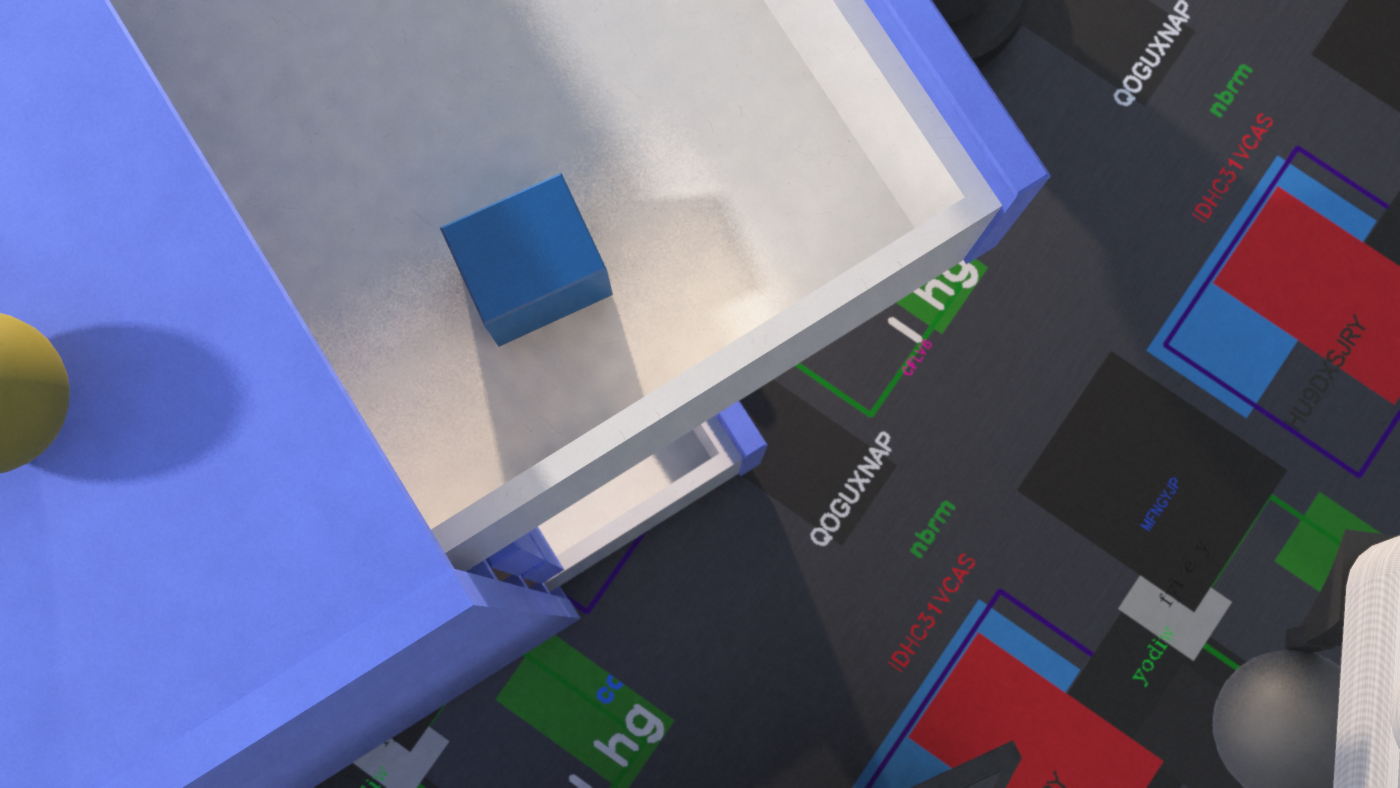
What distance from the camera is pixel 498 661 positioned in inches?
30.96

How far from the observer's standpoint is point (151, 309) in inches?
18.00

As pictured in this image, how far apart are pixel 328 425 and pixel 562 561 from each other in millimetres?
347

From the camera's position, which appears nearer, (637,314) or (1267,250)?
(637,314)

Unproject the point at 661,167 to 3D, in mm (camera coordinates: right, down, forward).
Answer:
(-13, -77, 568)

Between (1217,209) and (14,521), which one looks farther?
(1217,209)

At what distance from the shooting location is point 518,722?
2.846ft

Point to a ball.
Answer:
(1280,721)

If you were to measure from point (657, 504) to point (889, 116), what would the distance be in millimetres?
320

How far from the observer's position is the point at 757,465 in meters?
0.870

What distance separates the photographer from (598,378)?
55.8cm

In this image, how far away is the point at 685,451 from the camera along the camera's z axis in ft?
2.857

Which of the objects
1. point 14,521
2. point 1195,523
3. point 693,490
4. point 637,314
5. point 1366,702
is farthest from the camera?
point 1195,523

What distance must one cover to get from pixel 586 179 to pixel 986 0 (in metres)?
0.397

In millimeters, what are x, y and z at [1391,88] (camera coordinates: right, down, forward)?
(381, -168, 918)

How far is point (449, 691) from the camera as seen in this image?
30.57 inches

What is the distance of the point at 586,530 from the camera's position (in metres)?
0.865

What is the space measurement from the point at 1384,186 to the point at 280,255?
0.625m
